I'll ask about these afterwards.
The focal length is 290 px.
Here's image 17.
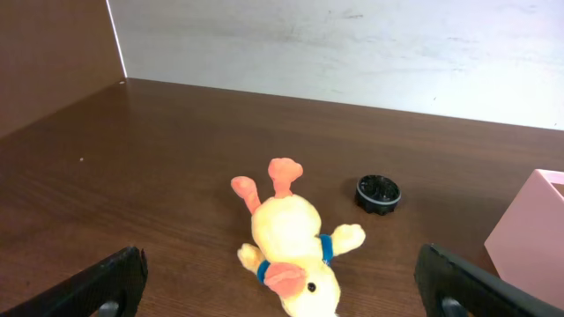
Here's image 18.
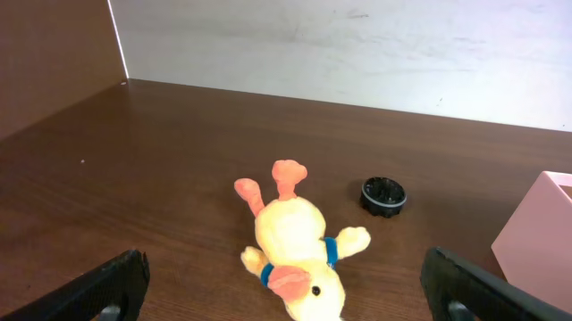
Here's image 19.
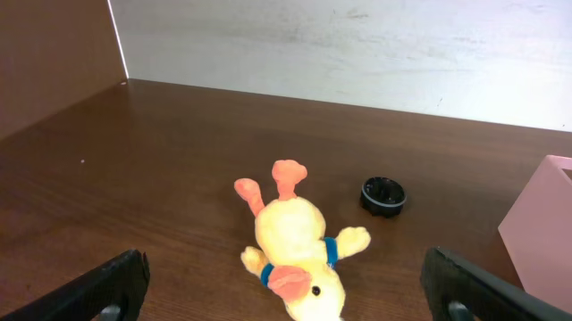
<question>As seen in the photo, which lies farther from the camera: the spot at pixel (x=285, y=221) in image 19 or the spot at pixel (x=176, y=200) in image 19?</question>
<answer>spot at pixel (x=176, y=200) in image 19</answer>
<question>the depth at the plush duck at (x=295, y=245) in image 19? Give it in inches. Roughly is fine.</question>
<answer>10</answer>
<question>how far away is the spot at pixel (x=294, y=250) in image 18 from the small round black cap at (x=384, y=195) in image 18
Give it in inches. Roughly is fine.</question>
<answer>6</answer>
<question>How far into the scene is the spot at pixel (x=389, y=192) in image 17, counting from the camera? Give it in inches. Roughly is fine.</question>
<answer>14</answer>
